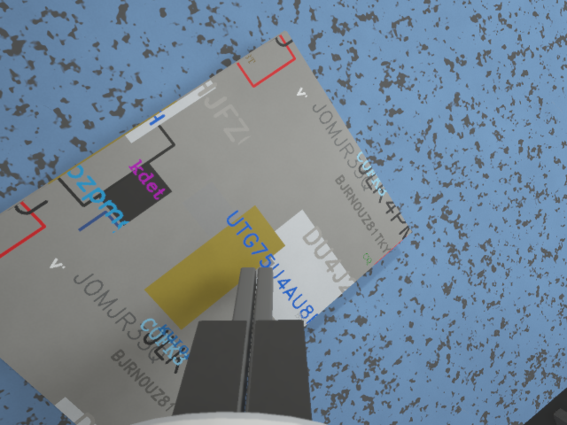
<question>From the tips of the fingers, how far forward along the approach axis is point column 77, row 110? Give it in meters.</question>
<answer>~0.037 m.</answer>
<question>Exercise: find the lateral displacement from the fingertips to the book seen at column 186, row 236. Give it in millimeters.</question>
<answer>31 mm left.</answer>
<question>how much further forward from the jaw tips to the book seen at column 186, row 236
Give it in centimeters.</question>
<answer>~1.0 cm.</answer>
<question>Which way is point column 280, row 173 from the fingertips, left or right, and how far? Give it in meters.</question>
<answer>0.010 m right.</answer>
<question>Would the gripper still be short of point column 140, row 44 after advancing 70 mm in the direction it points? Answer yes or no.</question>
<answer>No.</answer>
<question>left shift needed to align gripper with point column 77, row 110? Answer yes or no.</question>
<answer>Yes.</answer>
